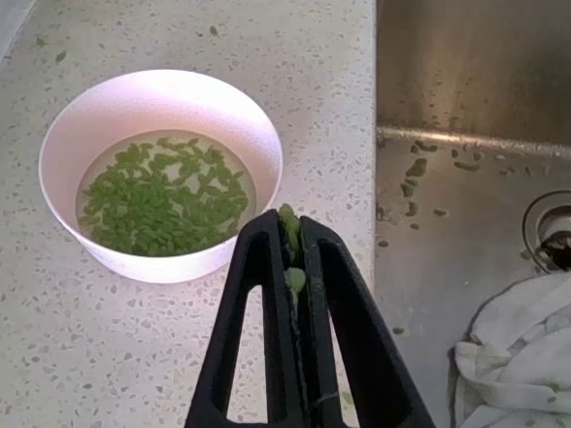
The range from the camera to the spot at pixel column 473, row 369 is 42.5 cm.
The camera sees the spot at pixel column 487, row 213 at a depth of 52.5 cm.
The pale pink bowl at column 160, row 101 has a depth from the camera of 33.1 cm.
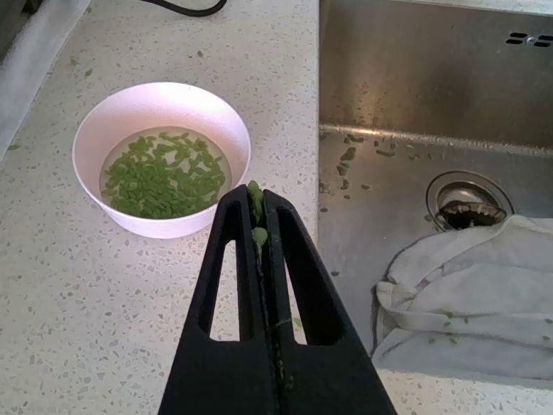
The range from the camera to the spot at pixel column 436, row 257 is 46.0 cm.
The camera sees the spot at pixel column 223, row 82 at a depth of 40.4 cm.
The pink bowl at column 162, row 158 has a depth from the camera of 32.8 cm.
